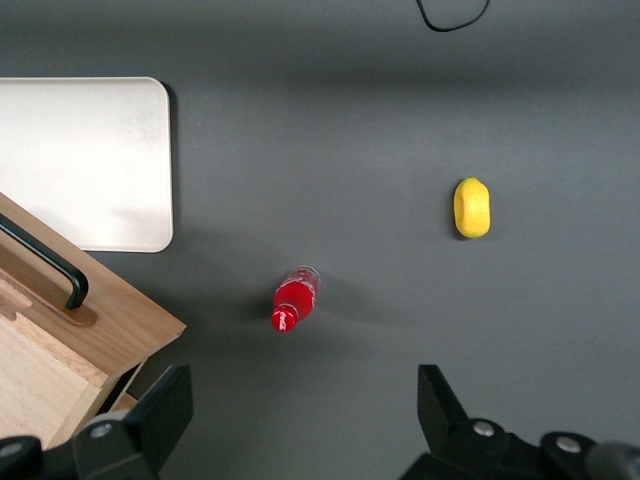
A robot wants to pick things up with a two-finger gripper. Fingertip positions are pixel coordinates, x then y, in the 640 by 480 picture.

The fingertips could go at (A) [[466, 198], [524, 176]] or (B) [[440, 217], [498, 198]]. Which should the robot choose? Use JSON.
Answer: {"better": "B", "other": "finger_hits_object"}

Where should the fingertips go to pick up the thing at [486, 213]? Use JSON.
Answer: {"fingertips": [[447, 210], [490, 205]]}

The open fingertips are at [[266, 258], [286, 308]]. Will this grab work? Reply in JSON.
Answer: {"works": false, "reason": "finger_hits_object"}

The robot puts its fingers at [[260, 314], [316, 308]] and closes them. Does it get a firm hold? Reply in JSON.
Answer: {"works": true}

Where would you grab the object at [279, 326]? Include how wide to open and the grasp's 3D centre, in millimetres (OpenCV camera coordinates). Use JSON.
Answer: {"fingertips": [[258, 310], [318, 312]], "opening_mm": 72, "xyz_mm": [-42, 83, 452]}

